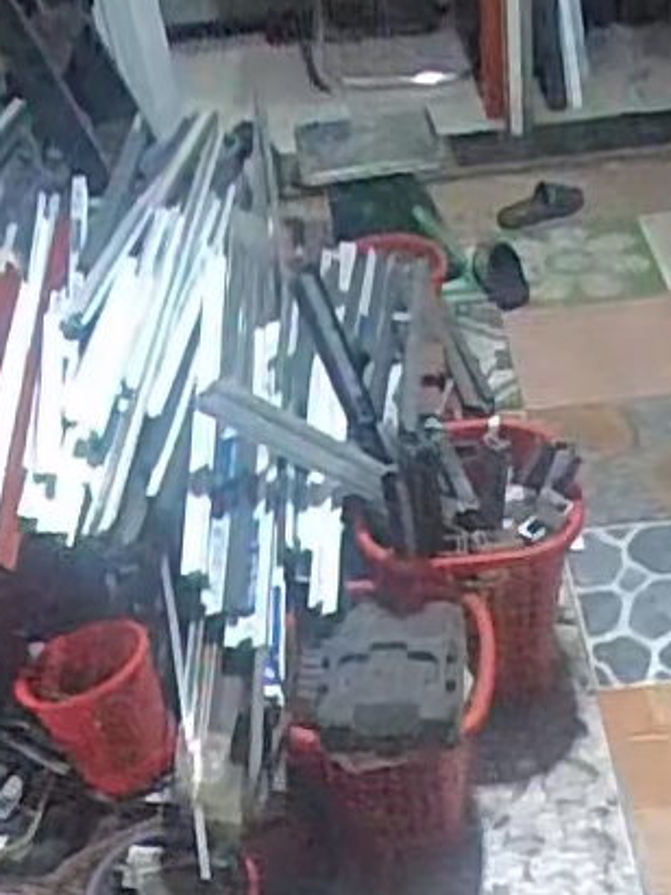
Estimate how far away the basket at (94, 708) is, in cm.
158.8
